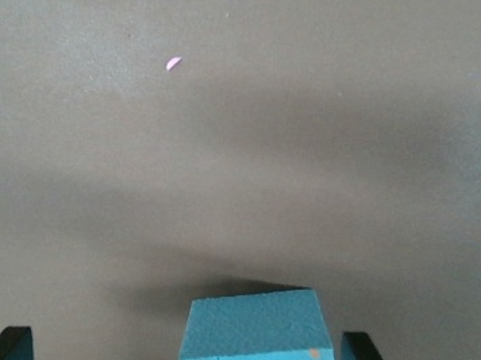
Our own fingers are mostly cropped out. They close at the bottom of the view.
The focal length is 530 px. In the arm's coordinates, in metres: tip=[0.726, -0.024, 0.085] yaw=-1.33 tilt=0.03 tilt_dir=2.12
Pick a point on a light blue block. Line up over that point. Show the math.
Light blue block: pixel (257, 351)
Going straight down, the gripper lands at: (205, 271)
Error right in the picture ≈ 0.022 m
Error up in the picture ≈ -0.014 m
Picture right, in the arm's axes = (cos(yaw), sin(yaw)) = (cos(-1.33), sin(-1.33)) = (0.238, -0.971)
Picture up, in the arm's axes = (-sin(yaw), cos(yaw)) = (0.971, 0.238)
Move = error right × picture right + error up × picture up = 0.022 × (0.238, -0.971) + (-0.014) × (0.971, 0.238) = (-0.008, -0.025) m
Target = tip + move = (0.726, -0.024) + (-0.008, -0.025) = (0.718, -0.049) m
Length of the move = √((-0.008)² + (-0.025)²) = 0.026 m
Lined up before the move (within 0.02 m)? 0.026 ≥ 0.02, so no
